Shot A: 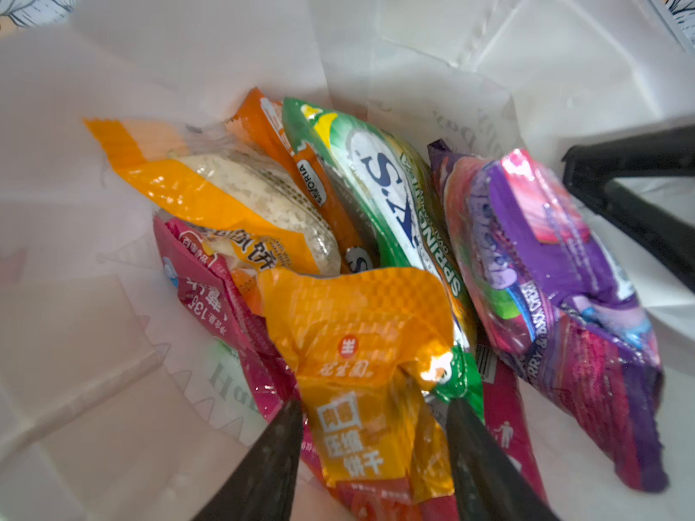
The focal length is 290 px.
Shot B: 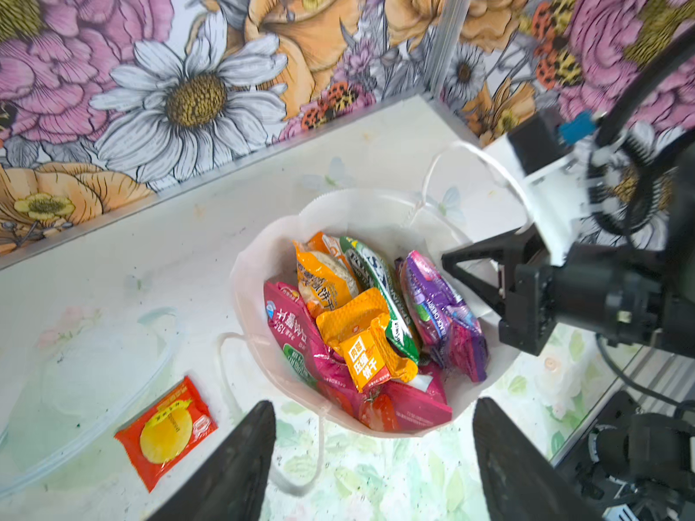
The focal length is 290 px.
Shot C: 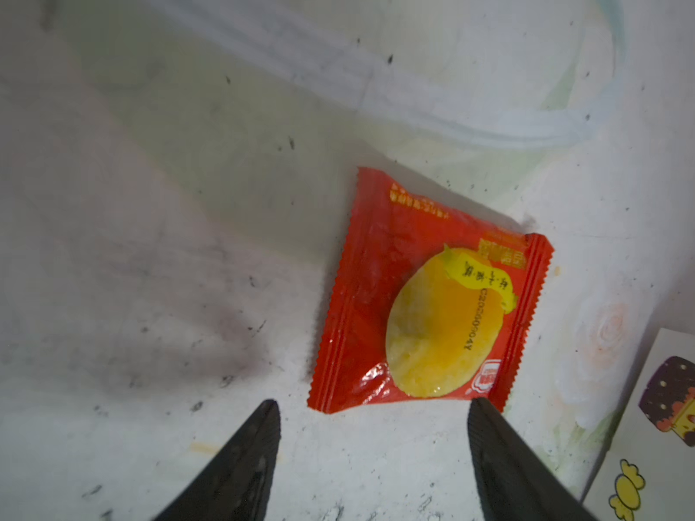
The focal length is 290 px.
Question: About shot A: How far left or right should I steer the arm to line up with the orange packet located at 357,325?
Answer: 0.5cm to the left or so.

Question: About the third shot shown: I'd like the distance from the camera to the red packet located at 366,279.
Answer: Roughly 10.5cm from the viewpoint.

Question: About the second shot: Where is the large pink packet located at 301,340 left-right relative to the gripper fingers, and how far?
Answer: 7.0cm to the left to line up with the large pink packet located at 301,340.

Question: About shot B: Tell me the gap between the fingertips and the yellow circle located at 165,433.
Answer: About 43.8cm from the yellow circle located at 165,433.

